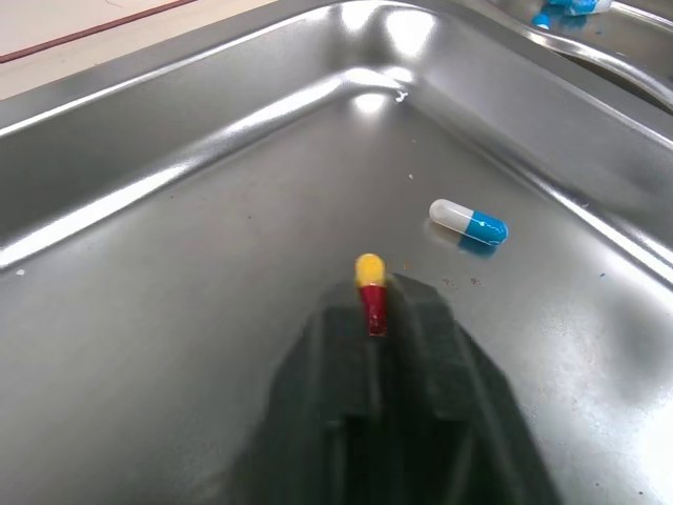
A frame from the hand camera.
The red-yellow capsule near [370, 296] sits 4.0 in from the camera.
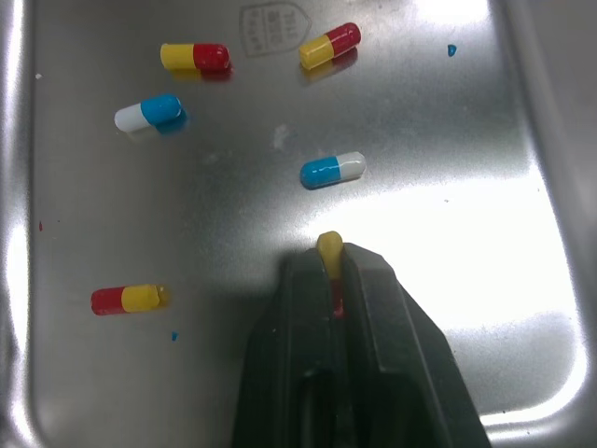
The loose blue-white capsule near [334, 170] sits 4.1 in from the camera.
